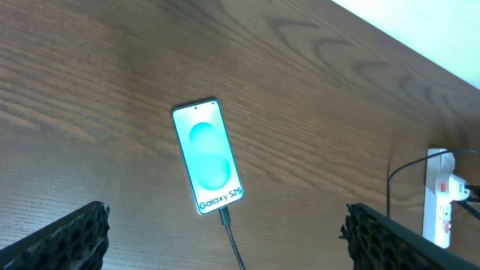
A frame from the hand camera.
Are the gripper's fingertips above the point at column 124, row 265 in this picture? Yes.
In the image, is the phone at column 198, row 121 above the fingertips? Yes.
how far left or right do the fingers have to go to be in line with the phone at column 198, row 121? 38 mm to the left to line up with the phone at column 198, row 121.
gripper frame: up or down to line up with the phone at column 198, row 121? For pointing at the phone at column 198, row 121, the required vertical shift in the end effector's frame is down.
